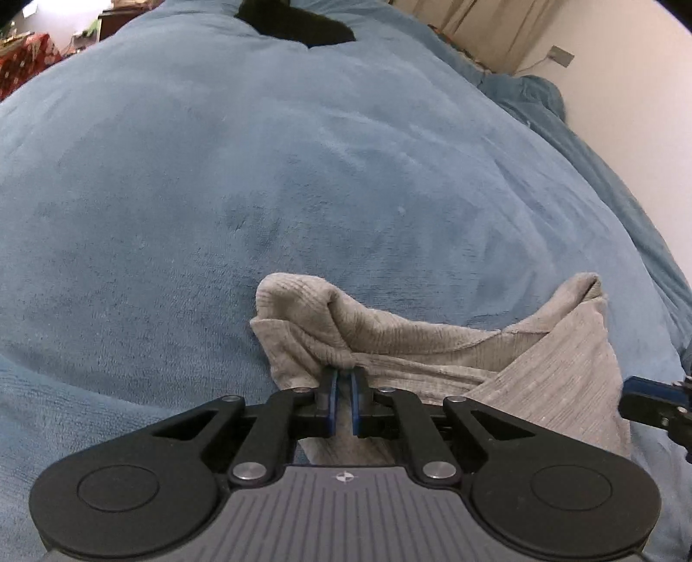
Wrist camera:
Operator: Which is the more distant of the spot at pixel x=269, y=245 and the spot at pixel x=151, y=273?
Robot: the spot at pixel x=269, y=245
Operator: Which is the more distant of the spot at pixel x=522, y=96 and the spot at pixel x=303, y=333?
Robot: the spot at pixel x=522, y=96
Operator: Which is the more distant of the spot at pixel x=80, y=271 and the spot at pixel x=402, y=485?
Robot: the spot at pixel x=80, y=271
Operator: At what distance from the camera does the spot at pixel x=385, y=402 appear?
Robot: approximately 0.122 m
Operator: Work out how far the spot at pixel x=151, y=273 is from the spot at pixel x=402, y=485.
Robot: approximately 0.151 m
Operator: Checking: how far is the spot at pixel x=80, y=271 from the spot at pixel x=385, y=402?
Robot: approximately 0.161 m
